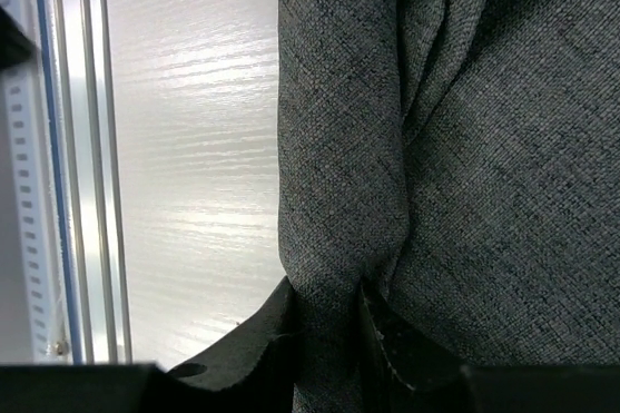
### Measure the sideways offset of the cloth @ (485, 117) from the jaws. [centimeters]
Right by 5 cm.

